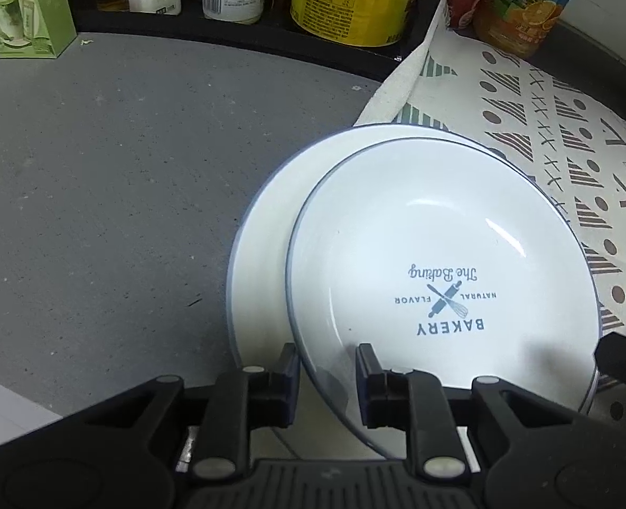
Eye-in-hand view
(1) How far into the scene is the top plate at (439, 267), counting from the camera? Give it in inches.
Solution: The z-distance from the camera to the top plate at (439, 267) is 7.5 inches.
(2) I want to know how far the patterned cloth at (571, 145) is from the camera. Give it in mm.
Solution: From where the picture was taken, the patterned cloth at (571, 145) is about 305 millimeters away.
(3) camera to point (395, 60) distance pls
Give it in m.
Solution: Looking through the camera, point (395, 60) is about 0.269 meters away.
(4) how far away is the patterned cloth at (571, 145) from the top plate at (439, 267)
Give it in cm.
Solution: The vector from the top plate at (439, 267) to the patterned cloth at (571, 145) has a length of 24.1 centimeters.
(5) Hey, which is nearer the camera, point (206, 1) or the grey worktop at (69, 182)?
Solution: Comparing point (206, 1) with the grey worktop at (69, 182), the nearer to the camera is the grey worktop at (69, 182).
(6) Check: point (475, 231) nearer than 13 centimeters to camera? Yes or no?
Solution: No
